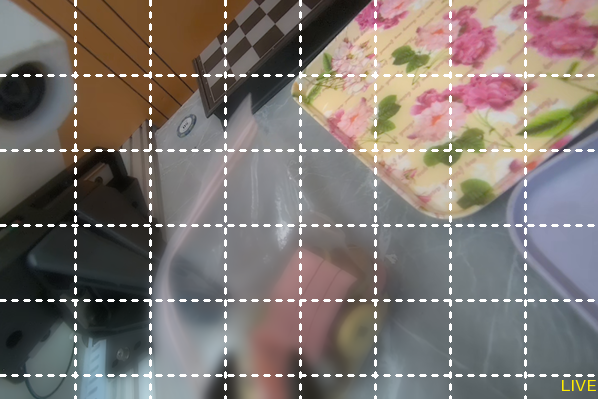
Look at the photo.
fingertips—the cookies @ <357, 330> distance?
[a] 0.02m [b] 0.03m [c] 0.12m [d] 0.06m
[d] 0.06m
